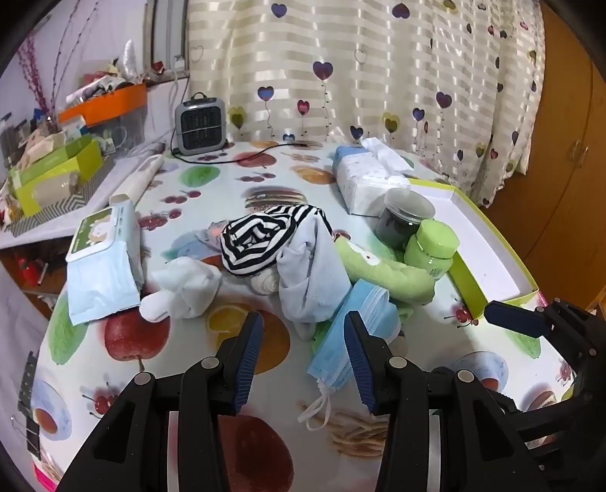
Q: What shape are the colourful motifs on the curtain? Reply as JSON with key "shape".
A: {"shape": "heart"}
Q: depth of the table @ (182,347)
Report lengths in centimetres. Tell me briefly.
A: About 17.4cm.
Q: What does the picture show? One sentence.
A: Black gripper fingers reach over a cluttered table with a fruit-patterned cover, holding cloths, a face mask, packs of tissues or wipes, jars and an open box, with a patterned curtain behind.
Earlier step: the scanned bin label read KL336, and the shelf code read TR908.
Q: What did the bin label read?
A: The bin label read KL336.
